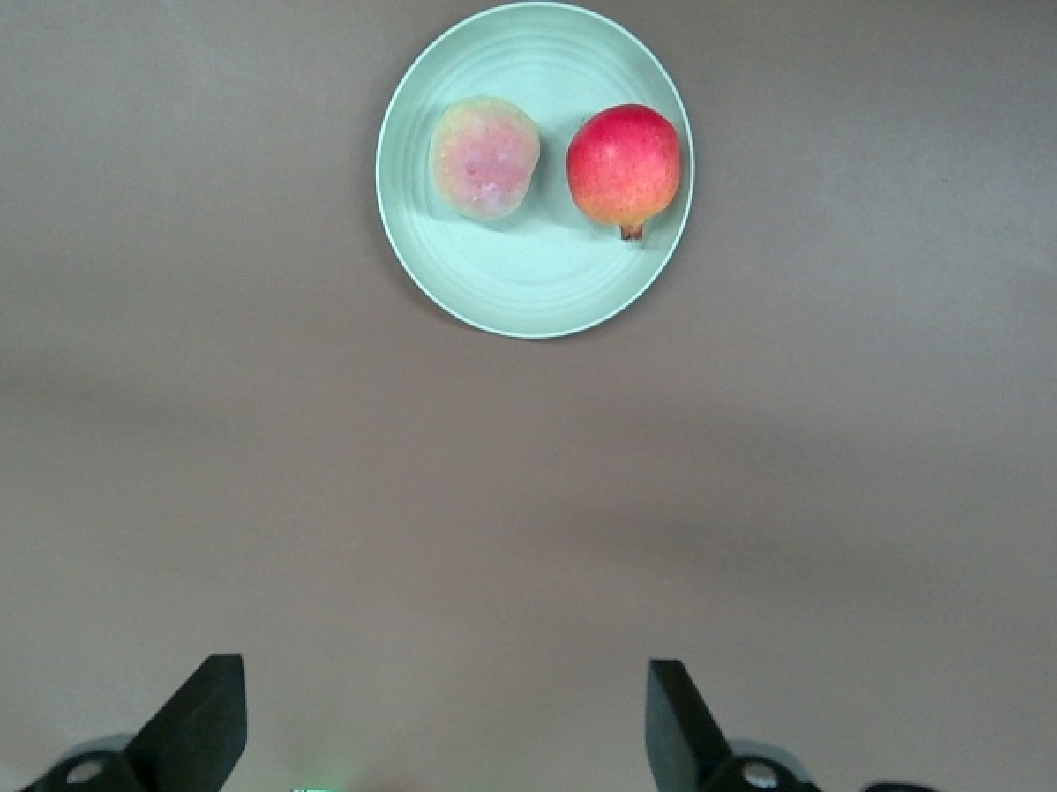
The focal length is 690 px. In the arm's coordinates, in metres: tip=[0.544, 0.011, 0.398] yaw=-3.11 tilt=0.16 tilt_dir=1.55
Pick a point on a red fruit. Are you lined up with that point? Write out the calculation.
Red fruit: at (623, 157)
Spot straight below the gripper: (481, 368)
Error right in the image ~ 0.094 m
Error up in the image ~ 0.148 m
Image right, in the arm's axes = (cos(yaw), sin(yaw)) = (cos(-3.11), sin(-3.11)) = (-1.000, -0.032)
Image up, in the arm's axes = (-sin(yaw), cos(yaw)) = (0.032, -1.000)
Move = error right * image right + error up * image up = 0.094 * (-1.000, -0.032) + 0.148 * (0.032, -1.000) = (-0.089, -0.151) m
Target = tip + move = (0.544, 0.011) + (-0.089, -0.151) = (0.455, -0.140) m
Length of the move = sqrt((-0.089)**2 + (-0.151)**2) = 0.175 m
Lined up (within 0.02 m)? 0.175 >= 0.02, so no
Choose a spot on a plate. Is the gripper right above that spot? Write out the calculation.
Plate: at (540, 272)
Spot straight below the gripper: (481, 368)
Error right in the image ~ 0.046 m
Error up in the image ~ 0.075 m
Image right, in the arm's axes = (cos(yaw), sin(yaw)) = (cos(-3.11), sin(-3.11)) = (-1.000, -0.032)
Image up, in the arm's axes = (-sin(yaw), cos(yaw)) = (0.032, -1.000)
Move = error right * image right + error up * image up = 0.046 * (-1.000, -0.032) + 0.075 * (0.032, -1.000) = (-0.044, -0.076) m
Target = tip + move = (0.544, 0.011) + (-0.044, -0.076) = (0.500, -0.065) m
Length of the move = sqrt((-0.044)**2 + (-0.076)**2) = 0.088 m
Lined up (within 0.02 m)? 0.088 >= 0.02, so no
